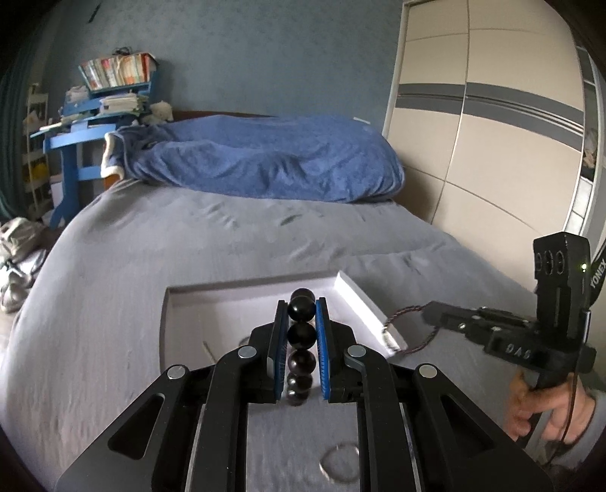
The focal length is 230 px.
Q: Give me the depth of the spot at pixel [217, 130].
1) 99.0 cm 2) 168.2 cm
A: 1) 99.0 cm
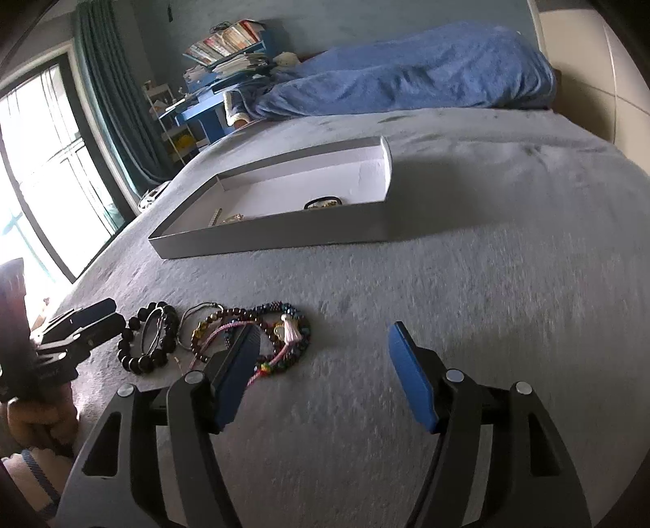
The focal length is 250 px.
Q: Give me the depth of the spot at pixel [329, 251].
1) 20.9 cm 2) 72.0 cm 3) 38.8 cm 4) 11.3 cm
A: 1) 20.9 cm
